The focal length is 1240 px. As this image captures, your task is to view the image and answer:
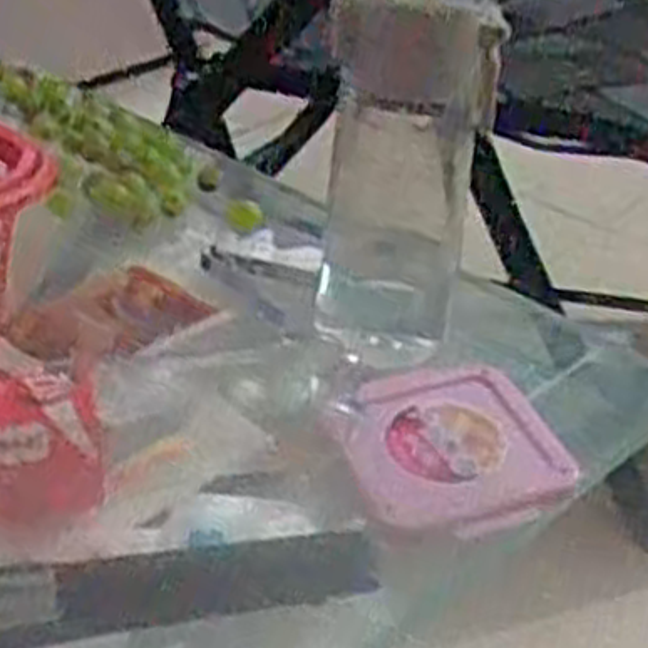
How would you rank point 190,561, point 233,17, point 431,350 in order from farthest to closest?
1. point 233,17
2. point 431,350
3. point 190,561

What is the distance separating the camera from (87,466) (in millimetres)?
496

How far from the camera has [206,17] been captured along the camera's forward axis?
1.203m

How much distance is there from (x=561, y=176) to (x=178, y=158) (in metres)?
1.099

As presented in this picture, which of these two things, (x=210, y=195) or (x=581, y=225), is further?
(x=581, y=225)

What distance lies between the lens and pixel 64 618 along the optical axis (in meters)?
0.479

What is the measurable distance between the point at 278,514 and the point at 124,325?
152 mm

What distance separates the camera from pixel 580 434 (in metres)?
0.658

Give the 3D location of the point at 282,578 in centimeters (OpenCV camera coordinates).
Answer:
(-1.7, 10.5, 51.4)

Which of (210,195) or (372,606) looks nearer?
(372,606)

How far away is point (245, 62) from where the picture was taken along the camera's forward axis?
1.230 m

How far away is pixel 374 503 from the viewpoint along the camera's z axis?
55.6 cm

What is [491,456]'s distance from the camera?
0.586 meters

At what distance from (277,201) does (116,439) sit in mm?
261

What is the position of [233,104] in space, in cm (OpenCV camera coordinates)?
(-9.4, -23.1, 131.2)

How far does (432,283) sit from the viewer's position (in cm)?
69.6

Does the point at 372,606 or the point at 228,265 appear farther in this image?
the point at 228,265

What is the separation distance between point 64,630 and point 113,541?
5.3cm

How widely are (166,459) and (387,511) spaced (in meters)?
0.101

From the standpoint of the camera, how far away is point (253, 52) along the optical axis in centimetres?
120.6

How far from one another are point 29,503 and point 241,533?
90 mm

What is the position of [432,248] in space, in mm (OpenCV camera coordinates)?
(61, -42, 687)

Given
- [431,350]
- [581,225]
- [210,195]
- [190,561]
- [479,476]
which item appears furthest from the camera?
[581,225]
